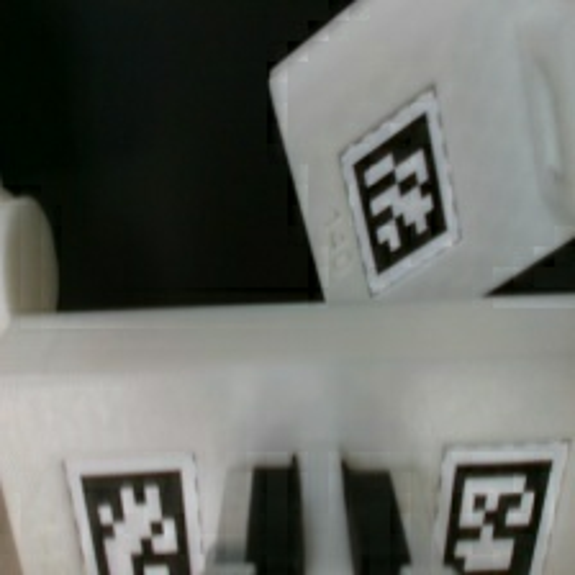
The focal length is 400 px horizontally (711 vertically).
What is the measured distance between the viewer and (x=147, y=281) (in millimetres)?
128

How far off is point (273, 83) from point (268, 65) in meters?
0.010

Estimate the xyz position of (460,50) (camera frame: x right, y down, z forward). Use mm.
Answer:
(42, -32, 100)

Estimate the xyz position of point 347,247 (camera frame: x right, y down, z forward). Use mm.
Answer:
(15, -5, 111)

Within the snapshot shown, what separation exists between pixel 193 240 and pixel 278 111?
0.123ft

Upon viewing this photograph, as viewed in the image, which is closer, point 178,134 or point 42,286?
point 42,286

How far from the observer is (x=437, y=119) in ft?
0.339

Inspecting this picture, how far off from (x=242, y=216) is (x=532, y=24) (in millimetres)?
80

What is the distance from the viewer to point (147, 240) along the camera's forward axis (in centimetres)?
12.4

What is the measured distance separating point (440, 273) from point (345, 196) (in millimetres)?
29

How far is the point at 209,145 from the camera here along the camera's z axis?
11.8 centimetres

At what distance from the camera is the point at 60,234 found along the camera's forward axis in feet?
0.408

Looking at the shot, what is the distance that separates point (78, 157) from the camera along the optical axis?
0.391ft

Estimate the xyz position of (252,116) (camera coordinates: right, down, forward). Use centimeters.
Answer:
(-1.1, -2.7, 11.6)

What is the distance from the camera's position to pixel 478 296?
114mm

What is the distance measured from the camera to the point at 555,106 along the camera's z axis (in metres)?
0.092

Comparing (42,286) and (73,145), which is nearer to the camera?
(42,286)

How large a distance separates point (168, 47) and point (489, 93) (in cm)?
8.5

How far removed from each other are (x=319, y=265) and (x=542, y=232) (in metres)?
0.060

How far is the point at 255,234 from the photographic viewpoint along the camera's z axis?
124 millimetres
